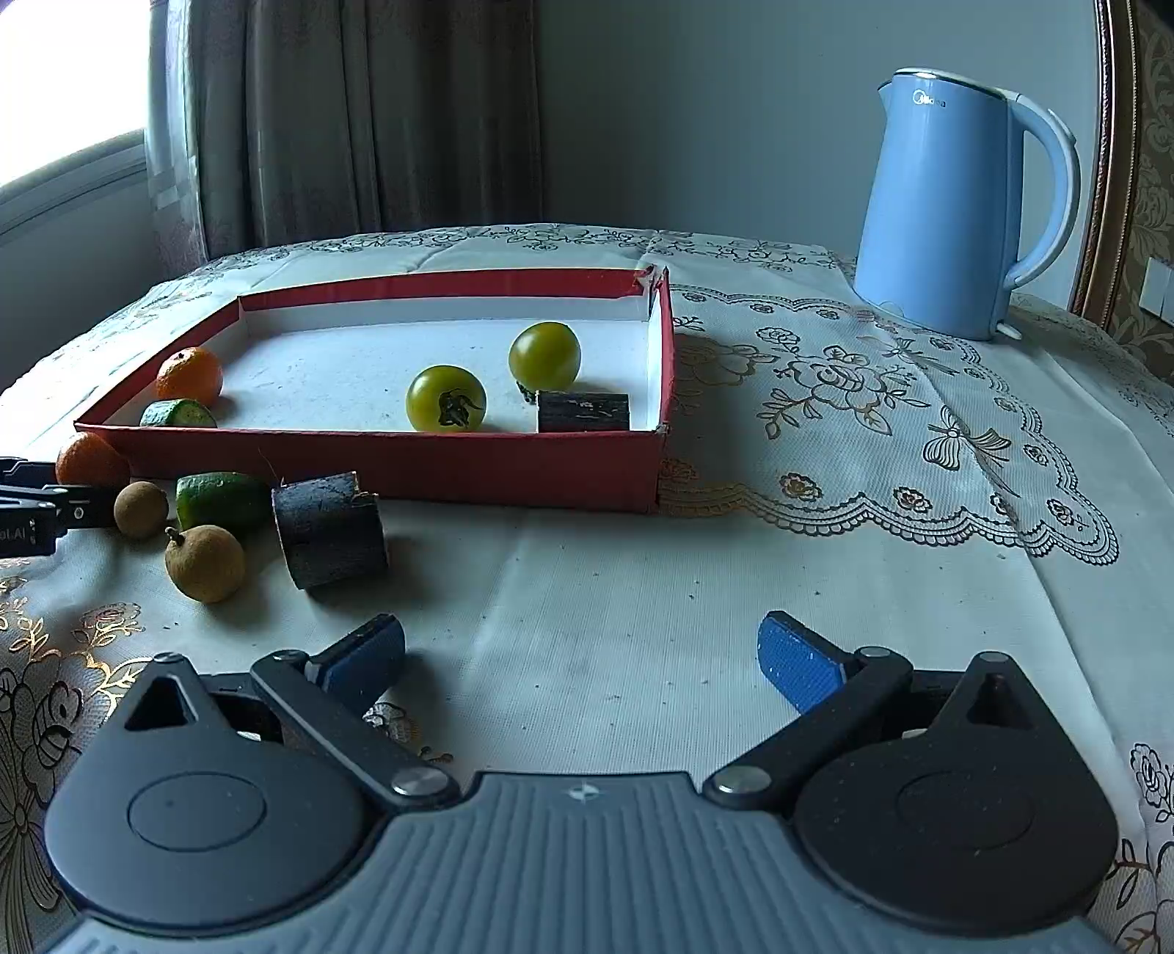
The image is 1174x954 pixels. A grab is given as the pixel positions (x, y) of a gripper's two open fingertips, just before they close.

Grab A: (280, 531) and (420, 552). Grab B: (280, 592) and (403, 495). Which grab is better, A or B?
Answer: A

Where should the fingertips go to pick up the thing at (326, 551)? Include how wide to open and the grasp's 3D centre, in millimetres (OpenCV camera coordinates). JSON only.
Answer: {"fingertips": [[248, 577], [442, 534]], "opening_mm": 71, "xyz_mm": [-81, 22, 170]}

